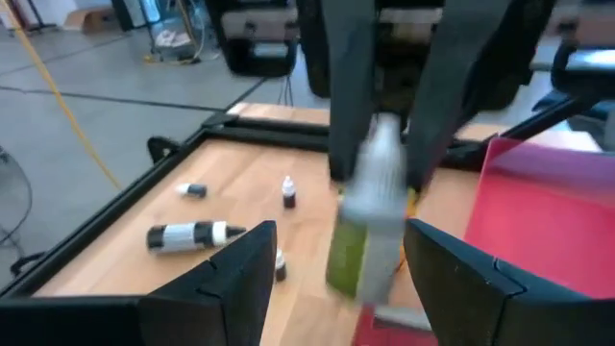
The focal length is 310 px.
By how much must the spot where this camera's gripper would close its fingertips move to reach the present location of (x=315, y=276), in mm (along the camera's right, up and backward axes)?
(-4, -96, -248)

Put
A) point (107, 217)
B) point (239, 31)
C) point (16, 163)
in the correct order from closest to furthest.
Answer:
1. point (239, 31)
2. point (107, 217)
3. point (16, 163)

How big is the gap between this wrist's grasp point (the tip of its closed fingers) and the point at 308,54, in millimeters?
73

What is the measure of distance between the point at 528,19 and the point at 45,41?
7.160 metres

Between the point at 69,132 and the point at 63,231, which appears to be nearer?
the point at 63,231

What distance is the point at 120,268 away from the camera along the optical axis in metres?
0.380

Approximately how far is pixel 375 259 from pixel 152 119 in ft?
10.112

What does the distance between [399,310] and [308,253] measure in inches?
5.87

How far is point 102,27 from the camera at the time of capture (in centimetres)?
541.1

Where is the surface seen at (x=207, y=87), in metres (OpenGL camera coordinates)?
(-1.110, 0.950, -3.344)

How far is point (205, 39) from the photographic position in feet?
14.329

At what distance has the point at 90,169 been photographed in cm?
214.5

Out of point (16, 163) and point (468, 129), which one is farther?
point (16, 163)

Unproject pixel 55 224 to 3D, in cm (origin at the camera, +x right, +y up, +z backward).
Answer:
(-141.7, -26.9, -171.0)

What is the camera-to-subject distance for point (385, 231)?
0.273 feet

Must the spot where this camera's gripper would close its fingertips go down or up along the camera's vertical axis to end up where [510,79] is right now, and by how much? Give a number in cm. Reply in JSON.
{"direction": "up", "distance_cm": 5.2}

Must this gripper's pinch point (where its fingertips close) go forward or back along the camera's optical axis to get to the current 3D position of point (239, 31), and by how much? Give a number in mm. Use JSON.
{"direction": "forward", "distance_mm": 41}

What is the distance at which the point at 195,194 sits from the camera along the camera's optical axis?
1.588 feet

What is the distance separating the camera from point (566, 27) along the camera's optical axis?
0.383ft

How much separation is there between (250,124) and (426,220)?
1.317 ft

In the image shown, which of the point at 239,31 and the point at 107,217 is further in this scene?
the point at 107,217

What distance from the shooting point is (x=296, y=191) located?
48.4 centimetres

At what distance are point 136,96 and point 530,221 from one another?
364.1 cm

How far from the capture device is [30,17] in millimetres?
5195

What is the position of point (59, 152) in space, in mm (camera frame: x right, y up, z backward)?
(-1932, 182, -2368)

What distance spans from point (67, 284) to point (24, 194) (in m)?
2.198

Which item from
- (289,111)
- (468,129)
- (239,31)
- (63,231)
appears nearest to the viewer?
(239,31)
